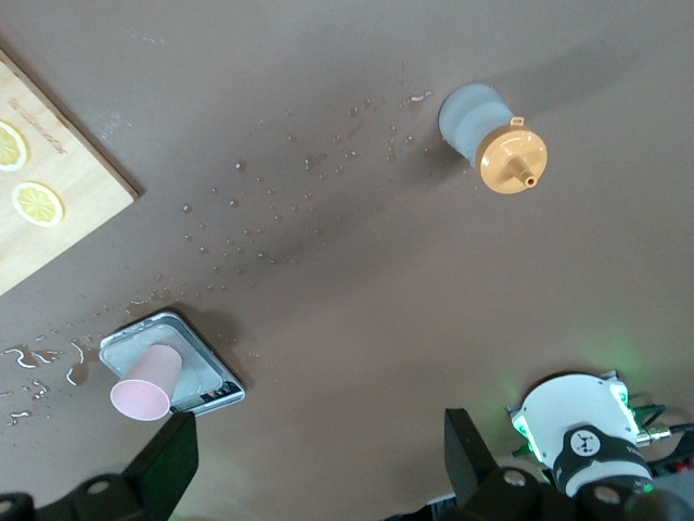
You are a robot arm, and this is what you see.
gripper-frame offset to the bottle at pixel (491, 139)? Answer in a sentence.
12.7 centimeters right, 13.7 centimeters up and 18.8 centimeters forward to get there.
